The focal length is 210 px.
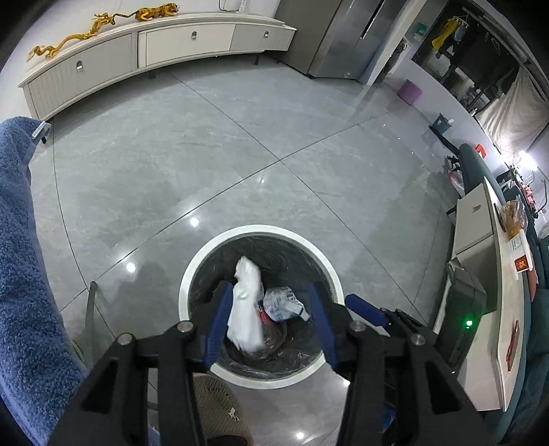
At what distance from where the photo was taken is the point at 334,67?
1321mm

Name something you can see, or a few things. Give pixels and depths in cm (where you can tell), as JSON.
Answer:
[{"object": "round white-rimmed bin", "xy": [192, 274], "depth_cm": 27.3}, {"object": "clear plastic wrapper", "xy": [283, 304]}, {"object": "crumpled white tissue", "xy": [245, 309]}]

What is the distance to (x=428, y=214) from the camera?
100.3 centimetres

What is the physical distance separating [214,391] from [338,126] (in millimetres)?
1323

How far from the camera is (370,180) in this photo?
929mm

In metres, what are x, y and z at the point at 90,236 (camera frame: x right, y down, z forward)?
(-0.548, 0.015, 0.463)

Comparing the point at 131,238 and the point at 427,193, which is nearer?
the point at 131,238

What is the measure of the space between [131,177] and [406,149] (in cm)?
174.8

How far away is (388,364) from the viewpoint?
0.063 metres

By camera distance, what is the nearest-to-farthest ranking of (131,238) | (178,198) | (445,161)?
(131,238)
(178,198)
(445,161)

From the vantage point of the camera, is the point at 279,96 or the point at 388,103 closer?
the point at 279,96

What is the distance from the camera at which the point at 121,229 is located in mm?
508

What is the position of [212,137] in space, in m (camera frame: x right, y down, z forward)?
(-0.236, -0.375, 0.757)

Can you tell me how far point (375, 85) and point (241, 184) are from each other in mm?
2628

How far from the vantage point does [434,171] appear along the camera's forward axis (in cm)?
136.4

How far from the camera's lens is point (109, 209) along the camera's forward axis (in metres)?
0.516

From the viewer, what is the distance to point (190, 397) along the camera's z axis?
4.5cm

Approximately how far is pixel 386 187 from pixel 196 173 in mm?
899
